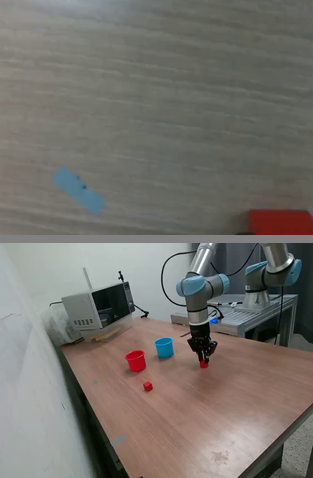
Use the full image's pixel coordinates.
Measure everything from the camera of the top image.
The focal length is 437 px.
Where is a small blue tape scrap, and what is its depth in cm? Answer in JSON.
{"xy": [77, 191], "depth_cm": 18.1}
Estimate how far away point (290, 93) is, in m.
0.176
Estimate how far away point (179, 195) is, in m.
0.181
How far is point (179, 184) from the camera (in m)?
0.181
